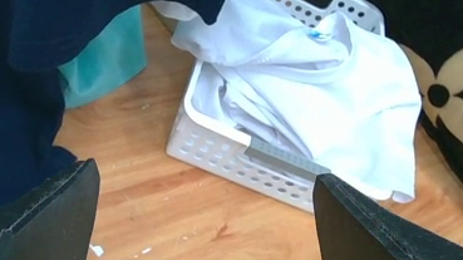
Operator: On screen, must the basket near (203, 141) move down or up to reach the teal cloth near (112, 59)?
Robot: up
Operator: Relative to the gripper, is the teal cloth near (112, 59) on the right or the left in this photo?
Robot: left
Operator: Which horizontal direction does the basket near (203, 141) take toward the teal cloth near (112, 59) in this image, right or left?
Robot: left
